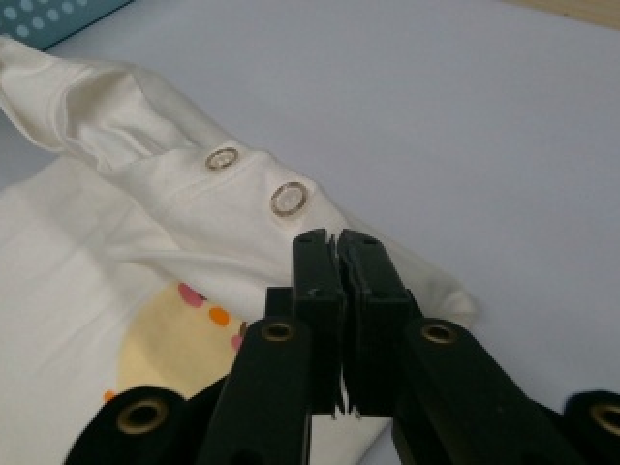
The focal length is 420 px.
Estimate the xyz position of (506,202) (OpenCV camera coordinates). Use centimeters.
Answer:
(10.2, -1.6, 22.3)

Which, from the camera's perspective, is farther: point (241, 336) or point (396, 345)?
point (241, 336)

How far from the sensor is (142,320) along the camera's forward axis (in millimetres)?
202

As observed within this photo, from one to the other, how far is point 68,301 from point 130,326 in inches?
1.68

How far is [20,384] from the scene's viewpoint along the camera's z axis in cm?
19.2

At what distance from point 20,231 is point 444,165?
0.257 meters

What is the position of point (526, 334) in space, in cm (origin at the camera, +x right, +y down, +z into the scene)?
(9.1, 4.3, 18.1)

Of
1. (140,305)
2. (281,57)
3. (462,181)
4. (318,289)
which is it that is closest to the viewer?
(318,289)

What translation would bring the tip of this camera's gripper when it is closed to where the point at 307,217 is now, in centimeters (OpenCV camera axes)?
(-0.5, -1.1, 2.0)

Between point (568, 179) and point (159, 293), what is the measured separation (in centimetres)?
22.2

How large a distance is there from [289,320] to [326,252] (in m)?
0.024

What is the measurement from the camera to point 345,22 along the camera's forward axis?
0.345m

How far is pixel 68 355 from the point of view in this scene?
197 millimetres

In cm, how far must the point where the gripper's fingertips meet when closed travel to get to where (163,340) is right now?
12.0

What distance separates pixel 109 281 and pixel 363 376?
183mm

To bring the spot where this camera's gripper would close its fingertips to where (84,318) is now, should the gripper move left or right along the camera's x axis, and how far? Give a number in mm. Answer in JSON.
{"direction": "left", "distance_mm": 118}

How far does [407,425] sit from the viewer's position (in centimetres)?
7.1

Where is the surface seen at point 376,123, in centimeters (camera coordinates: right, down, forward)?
(4.2, -7.0, 27.1)

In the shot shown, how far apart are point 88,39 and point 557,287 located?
0.418m

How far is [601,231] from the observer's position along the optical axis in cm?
20.7

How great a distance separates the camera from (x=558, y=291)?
7.49 inches

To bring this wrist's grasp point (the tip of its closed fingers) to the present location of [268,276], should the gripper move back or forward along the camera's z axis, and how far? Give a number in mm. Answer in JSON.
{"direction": "forward", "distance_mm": 24}

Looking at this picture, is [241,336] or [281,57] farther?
[281,57]

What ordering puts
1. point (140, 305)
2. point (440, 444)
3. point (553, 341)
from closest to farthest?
point (440, 444) < point (553, 341) < point (140, 305)

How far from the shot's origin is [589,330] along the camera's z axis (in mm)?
180

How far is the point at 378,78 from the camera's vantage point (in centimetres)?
29.7

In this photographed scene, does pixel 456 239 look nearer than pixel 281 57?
Yes
